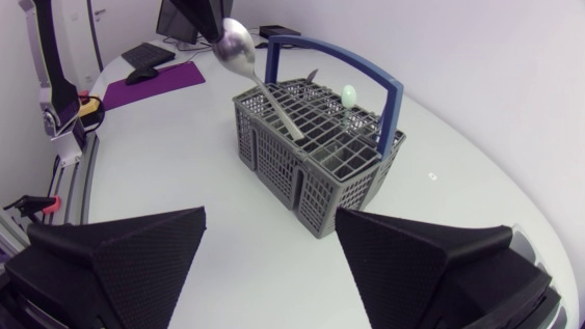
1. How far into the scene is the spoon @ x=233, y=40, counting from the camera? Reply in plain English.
0.123m from the camera.
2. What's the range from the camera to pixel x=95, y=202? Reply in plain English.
Around 0.302m.
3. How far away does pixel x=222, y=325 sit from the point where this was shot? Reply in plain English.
I'd say 0.214m.
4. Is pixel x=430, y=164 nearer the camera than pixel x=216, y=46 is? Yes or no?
no
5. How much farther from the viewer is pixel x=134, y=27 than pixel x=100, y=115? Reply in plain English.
Approximately 1.339m.
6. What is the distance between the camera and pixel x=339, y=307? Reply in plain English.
Around 0.242m.
